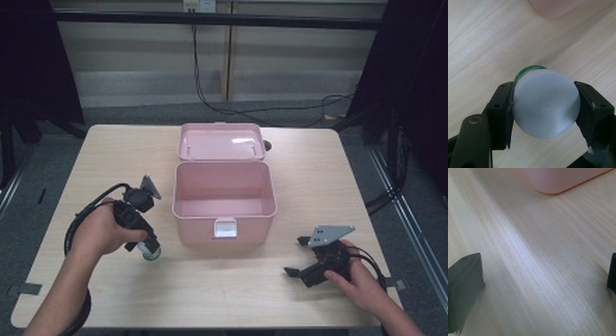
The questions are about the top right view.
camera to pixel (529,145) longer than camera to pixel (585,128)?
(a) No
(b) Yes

b

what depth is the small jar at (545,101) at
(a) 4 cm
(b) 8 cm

b

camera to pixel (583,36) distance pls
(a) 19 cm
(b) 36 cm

a

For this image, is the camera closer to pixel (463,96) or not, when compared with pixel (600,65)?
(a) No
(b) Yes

b

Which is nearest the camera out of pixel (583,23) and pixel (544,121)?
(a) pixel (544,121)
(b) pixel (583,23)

a

